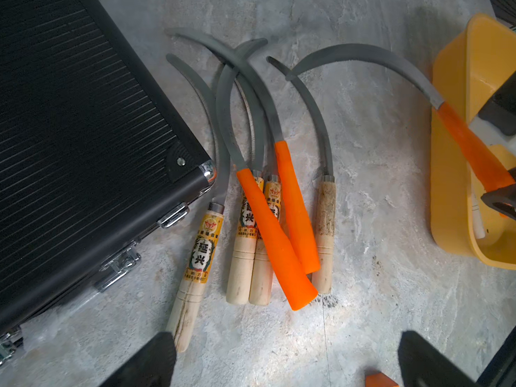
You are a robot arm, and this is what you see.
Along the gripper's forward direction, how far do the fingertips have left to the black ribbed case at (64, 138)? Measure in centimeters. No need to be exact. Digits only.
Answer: 11
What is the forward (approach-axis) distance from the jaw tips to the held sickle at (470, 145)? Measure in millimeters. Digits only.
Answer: 185
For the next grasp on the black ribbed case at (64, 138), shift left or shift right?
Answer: left
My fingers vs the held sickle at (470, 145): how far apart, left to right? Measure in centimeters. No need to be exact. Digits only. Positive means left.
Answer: -19
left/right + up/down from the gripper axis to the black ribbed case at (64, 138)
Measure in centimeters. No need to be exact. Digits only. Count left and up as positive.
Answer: 16, 5
